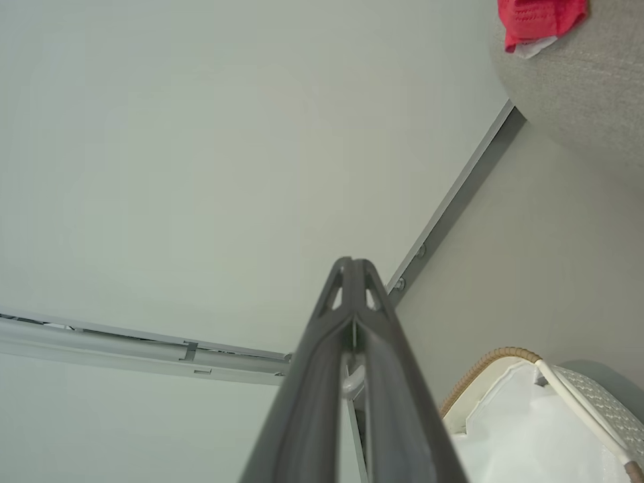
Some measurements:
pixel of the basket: [610, 420]
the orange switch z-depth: Not visible
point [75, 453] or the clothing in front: The clothing
